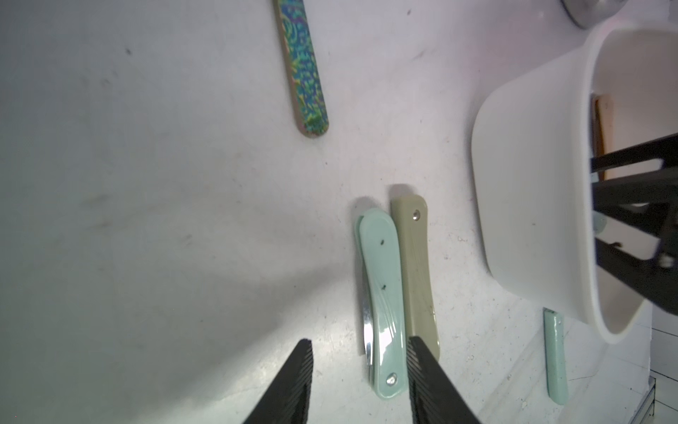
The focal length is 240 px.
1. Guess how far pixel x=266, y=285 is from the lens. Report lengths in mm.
101 mm.
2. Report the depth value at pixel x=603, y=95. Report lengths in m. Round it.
I'd say 0.23 m.
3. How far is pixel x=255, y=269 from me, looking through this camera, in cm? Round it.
It's 10 cm away.
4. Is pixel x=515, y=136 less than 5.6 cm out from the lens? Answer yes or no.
No
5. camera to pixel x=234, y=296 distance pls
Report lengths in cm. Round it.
Roughly 10 cm.
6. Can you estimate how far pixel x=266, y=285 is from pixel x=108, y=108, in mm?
Approximately 77 mm.
